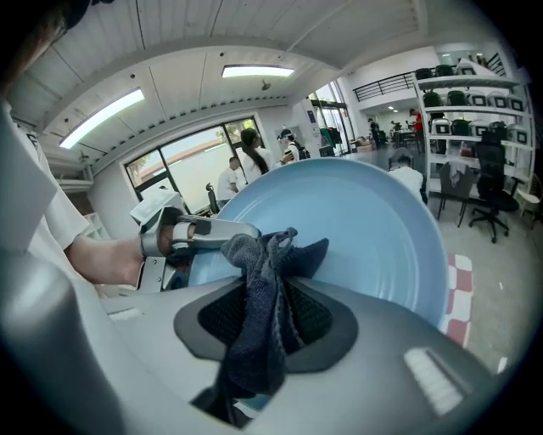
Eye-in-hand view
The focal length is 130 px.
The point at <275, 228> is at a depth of fifteen centimetres.
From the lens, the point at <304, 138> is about three hundred fifty-four centimetres away.
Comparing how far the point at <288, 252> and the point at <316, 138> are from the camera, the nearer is the point at <288, 252>.
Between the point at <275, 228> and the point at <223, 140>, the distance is three hundred fifty-two centimetres.
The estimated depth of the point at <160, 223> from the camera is twelve centimetres.
